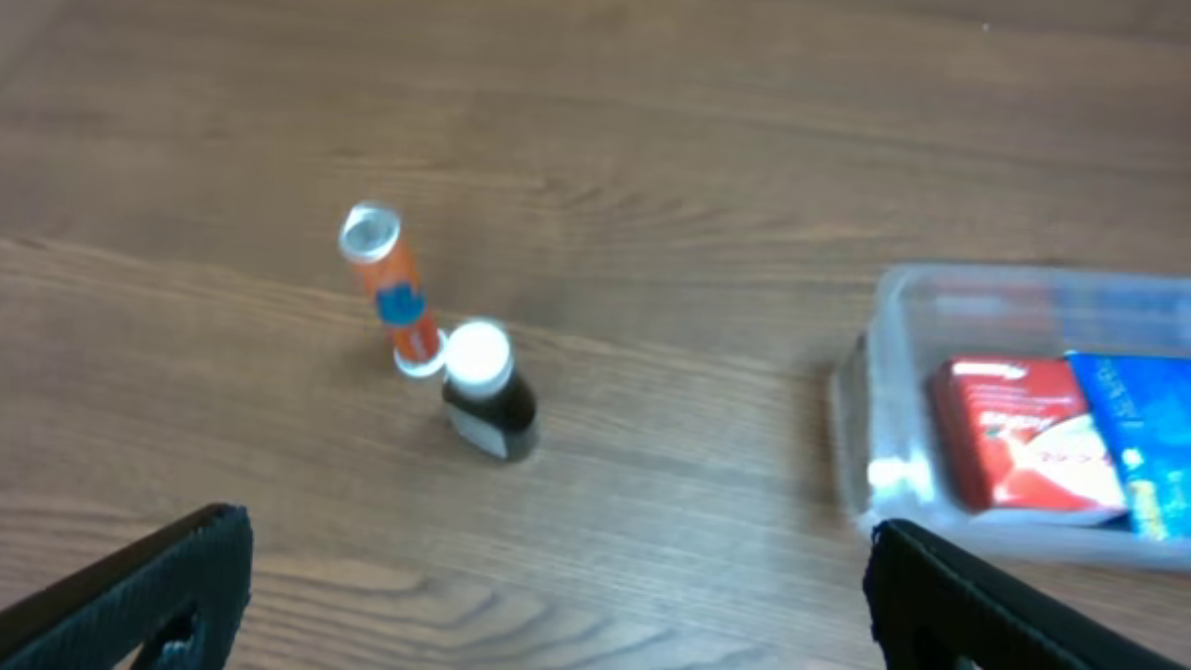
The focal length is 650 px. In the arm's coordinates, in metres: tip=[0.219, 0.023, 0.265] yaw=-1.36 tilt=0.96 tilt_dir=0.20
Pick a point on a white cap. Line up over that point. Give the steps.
White cap: pixel (478, 352)
Going straight down, the gripper lands at: (548, 633)
Error right in the picture ~ -0.034 m
Error up in the picture ~ 0.110 m
Picture right, in the arm's axes = (cos(yaw), sin(yaw)) = (cos(-1.36), sin(-1.36)) = (0.209, -0.978)
Picture up, in the arm's axes = (-sin(yaw), cos(yaw)) = (0.978, 0.209)
Move = error right * picture right + error up * picture up = -0.034 * (0.209, -0.978) + 0.110 * (0.978, 0.209) = (0.100, 0.056) m
New position = tip + move = (0.219, 0.023) + (0.100, 0.056) = (0.319, 0.079) m
Distance to move = sqrt(0.100**2 + 0.056**2) = 0.115 m
Lined up to begin with (within 0.02 m)? 0.115 >= 0.02, so no
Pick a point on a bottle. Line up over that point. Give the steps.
Bottle: pixel (490, 400)
Going straight down, the gripper lands at: (548, 633)
Error right in the picture ~ -0.030 m
Error up in the picture ~ 0.097 m
Picture right, in the arm's axes = (cos(yaw), sin(yaw)) = (cos(-1.36), sin(-1.36)) = (0.209, -0.978)
Picture up, in the arm's axes = (-sin(yaw), cos(yaw)) = (0.978, 0.209)
Move = error right * picture right + error up * picture up = -0.030 * (0.209, -0.978) + 0.097 * (0.978, 0.209) = (0.089, 0.050) m
New position = tip + move = (0.219, 0.023) + (0.089, 0.050) = (0.308, 0.073) m
Distance to move = sqrt(0.089**2 + 0.050**2) = 0.102 m
Lined up to begin with (within 0.02 m)? 0.102 >= 0.02, so no
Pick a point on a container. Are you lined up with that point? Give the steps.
Container: pixel (955, 309)
Going straight down, the gripper lands at: (548, 633)
Error right in the picture ~ 0.222 m
Error up in the picture ~ 0.158 m
Picture right, in the arm's axes = (cos(yaw), sin(yaw)) = (cos(-1.36), sin(-1.36)) = (0.209, -0.978)
Picture up, in the arm's axes = (-sin(yaw), cos(yaw)) = (0.978, 0.209)
Move = error right * picture right + error up * picture up = 0.222 * (0.209, -0.978) + 0.158 * (0.978, 0.209) = (0.201, -0.184) m
New position = tip + move = (0.219, 0.023) + (0.201, -0.184) = (0.420, -0.161) m
Distance to move = sqrt(0.201**2 + (-0.184)**2) = 0.273 m
Lined up (within 0.02 m)? 0.273 >= 0.02, so no
